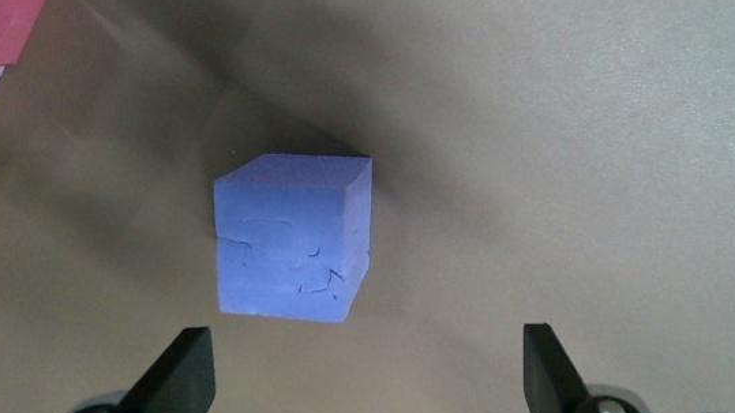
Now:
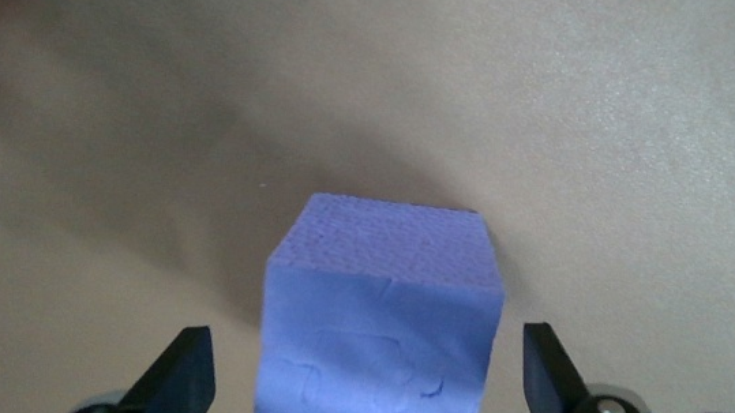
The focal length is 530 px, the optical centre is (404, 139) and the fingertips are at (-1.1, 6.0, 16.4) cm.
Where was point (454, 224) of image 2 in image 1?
[347, 162]
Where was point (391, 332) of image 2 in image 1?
[286, 218]
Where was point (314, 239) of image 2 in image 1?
[248, 172]
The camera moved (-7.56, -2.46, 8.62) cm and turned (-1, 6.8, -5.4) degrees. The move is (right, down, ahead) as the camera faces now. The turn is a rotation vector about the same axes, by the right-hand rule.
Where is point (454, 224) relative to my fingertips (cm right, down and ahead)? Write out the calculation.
In image 1: (347, 162)
Lens distortion: small
Corrected for the turn = (347, 162) rotated by (1, -6.8, 5.4) degrees = (281, 145)
Shift in x = 281 − 454 = -173 px
Pixels from centre = 281 − 404 = -123 px
Depth = (focal length × move right − pixels from centre × move ahead) ÷ shift = (530 × (-7.56) − (-123) × 8.62) ÷ (-173) = (-4006.8 − (-1060.26)) ÷ (-173) = -2946.54 ÷ (-173) = 17.0 cm
Right of the camera = (x − centre x) × depth ÷ focal length = (454 − 404) × 17.0 ÷ 530 = 1.6 cm
Down from the camera = (y − centre y) × depth ÷ focal length = (224 − 139) × 17.0 ÷ 530 = 2.7 cm
From the fingertips = (right, down, depth) − fingertips = (1.6, 2.7, 17.0) − (-1.1, 6.0, 16.4) = (2.7, -3.3, 0.6) cm
Between the fingers? no
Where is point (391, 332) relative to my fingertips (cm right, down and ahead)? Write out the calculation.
In image 1: (286, 218)
Lens distortion: small
Corrected for the turn = (286, 218) rotated by (1, -6.8, 5.4) degrees = (211, 196)
Shift in x = 211 − 391 = -180 px
Pixels from centre = 211 − 404 = -193 px
Depth = (focal length × move right − pixels from centre × move ahead) ÷ shift = (530 × (-7.56) − (-193) × 8.62) ÷ (-180) = (-4006.8 − (-1663.66)) ÷ (-180) = -2343.14 ÷ (-180) = 13.0 cm
Right of the camera = (x − centre x) × depth ÷ focal length = (391 − 404) × 13.0 ÷ 530 = -0.3 cm
Down from the camera = (y − centre y) × depth ÷ focal length = (332 − 139) × 13.0 ÷ 530 = 4.7 cm
From the fingertips = (right, down, depth) − fingertips = (-0.3, 4.7, 13.0) − (-1.1, 6.0, 16.4) = (0.8, -1.3, -3.4) cm
Between the fingers? maybe
